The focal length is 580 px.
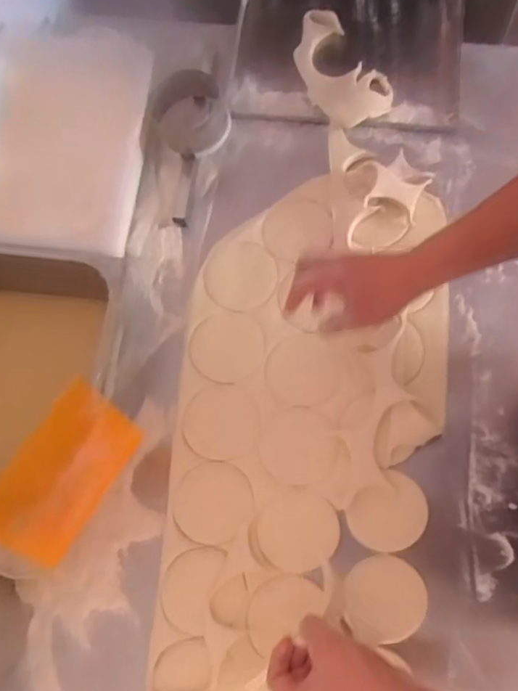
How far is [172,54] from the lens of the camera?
98.6 centimetres

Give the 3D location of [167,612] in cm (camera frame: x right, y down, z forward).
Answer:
(-10.4, 31.3, 66.4)

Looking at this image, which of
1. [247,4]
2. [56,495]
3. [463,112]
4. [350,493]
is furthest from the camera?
[247,4]

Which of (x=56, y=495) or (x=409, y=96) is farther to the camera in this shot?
(x=409, y=96)

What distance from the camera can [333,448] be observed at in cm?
71.6

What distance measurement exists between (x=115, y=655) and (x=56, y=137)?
2.522 ft

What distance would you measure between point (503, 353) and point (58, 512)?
1.915ft

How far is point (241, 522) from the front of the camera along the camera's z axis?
69.5 centimetres

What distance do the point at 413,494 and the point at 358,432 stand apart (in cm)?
10.1

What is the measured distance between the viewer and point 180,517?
0.701 meters

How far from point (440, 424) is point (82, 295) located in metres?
0.492

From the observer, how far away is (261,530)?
69.0 cm

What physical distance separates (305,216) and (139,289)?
24.9cm

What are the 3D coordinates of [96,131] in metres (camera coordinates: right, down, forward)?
(-0.252, -0.333, 0.985)

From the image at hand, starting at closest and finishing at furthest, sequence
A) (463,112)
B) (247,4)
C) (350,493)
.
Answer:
(350,493), (463,112), (247,4)

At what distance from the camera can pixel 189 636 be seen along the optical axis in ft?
2.138

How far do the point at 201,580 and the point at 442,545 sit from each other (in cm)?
58.4

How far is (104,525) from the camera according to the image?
0.716 meters

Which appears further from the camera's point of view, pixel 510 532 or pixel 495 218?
pixel 510 532

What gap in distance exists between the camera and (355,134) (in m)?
0.876

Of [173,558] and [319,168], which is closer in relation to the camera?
[173,558]

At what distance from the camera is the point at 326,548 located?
672mm

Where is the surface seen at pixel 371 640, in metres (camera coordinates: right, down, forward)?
(0.123, 0.323, 0.601)
